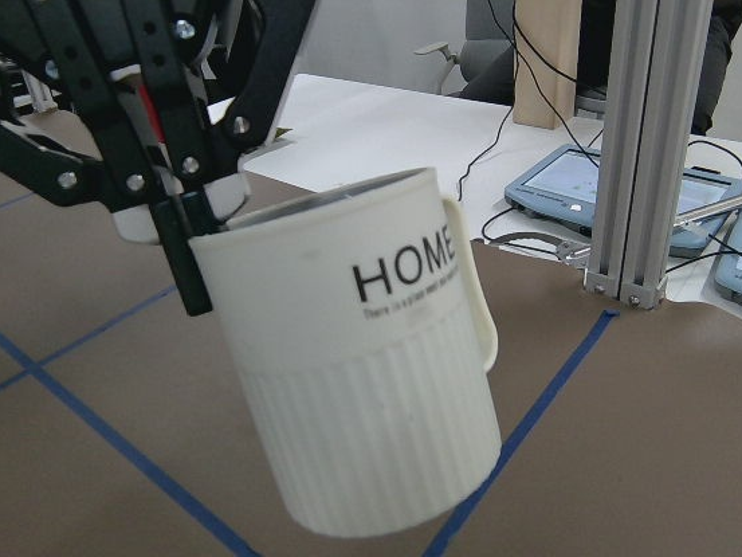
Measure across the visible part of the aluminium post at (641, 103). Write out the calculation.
True size ≈ 6.3 cm
Endpoints: (608, 98), (692, 112)
Size in pixels = √((692 − 608)² + (112 − 98)²) = 85 px
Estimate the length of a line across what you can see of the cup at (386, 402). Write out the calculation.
True size ≈ 11.7 cm
Endpoints: (312, 195), (428, 520)
Size in pixels = √((428 − 312)² + (520 − 195)²) = 345 px
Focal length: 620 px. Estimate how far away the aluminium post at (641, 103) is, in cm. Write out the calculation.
Distance = focal length × true size / size in pixels = 620 × 6.3 / 85 = 46.0 cm
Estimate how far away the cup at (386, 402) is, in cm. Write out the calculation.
Distance = focal length × true size / size in pixels = 620 × 11.7 / 345 = 21.0 cm
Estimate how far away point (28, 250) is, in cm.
76.1
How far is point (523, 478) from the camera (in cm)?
42.3
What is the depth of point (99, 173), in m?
0.216
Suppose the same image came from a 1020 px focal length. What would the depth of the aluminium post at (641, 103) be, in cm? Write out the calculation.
Distance = focal length × true size / size in pixels = 1020 × 6.3 / 85 = 75.6 cm
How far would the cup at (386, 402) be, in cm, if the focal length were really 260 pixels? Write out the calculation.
Distance = focal length × true size / size in pixels = 260 × 11.7 / 345 = 8.8 cm
